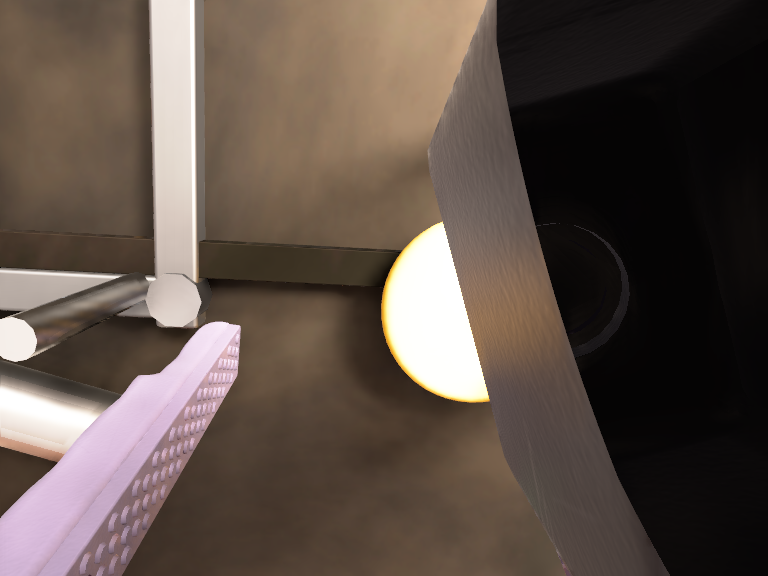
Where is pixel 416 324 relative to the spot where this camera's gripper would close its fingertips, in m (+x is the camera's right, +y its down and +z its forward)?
(0.013, -0.013, 0.002)

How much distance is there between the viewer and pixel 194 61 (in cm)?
16.6

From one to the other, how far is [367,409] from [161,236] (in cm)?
9.1

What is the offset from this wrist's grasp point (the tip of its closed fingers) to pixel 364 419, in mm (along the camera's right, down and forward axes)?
(-4, 23, 31)

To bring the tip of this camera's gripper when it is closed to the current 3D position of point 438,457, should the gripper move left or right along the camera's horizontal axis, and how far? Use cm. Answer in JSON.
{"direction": "right", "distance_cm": 2.3}

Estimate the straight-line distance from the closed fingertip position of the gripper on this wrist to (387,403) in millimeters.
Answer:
35

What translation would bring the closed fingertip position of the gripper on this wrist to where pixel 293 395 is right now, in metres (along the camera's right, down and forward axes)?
(-0.029, 0.014, 0.029)

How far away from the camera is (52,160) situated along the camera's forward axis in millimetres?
180

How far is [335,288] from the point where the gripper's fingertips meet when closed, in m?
0.035

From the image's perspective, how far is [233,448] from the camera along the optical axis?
19.9cm

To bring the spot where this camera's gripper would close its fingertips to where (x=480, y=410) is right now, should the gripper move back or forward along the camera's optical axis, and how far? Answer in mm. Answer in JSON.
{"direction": "forward", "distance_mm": 31}

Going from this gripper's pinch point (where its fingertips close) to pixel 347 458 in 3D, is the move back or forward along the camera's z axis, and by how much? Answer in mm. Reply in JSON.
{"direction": "forward", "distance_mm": 34}

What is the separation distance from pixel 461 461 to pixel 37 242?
0.532 ft

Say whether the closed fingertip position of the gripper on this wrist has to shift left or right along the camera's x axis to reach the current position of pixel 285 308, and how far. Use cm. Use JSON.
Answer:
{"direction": "left", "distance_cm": 3.1}

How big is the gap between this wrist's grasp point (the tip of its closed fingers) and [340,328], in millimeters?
29

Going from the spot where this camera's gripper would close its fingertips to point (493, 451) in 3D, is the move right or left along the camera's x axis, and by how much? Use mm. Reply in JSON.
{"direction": "right", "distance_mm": 43}

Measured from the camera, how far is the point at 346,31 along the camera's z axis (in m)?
0.173

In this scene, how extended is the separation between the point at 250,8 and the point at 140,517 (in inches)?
5.83

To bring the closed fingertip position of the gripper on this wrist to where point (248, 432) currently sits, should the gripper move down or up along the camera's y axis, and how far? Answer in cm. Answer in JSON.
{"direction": "down", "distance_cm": 2.8}

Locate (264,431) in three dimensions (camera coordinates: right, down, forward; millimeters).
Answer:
(-43, 52, 198)
